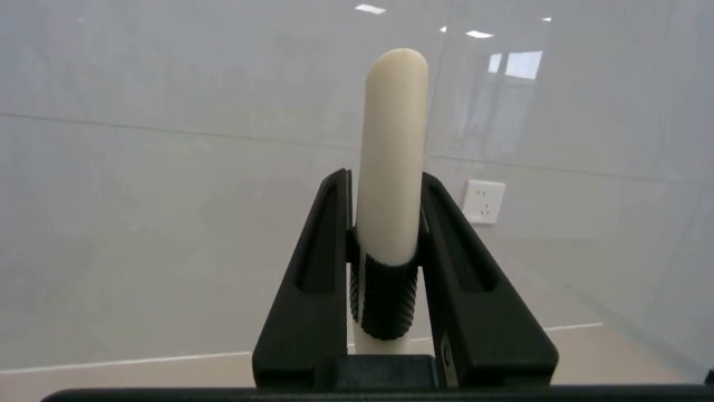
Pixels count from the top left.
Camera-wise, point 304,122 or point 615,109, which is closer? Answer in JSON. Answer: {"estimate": "point 304,122"}
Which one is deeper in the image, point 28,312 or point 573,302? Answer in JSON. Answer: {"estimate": "point 573,302"}
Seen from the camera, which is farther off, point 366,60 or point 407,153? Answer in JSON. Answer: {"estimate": "point 366,60"}
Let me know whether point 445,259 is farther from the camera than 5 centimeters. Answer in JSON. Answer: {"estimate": true}
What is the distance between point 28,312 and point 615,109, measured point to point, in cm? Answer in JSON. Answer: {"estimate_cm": 105.6}
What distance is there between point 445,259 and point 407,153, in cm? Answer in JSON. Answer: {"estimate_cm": 2.4}
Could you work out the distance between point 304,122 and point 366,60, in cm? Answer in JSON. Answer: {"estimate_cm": 13.1}
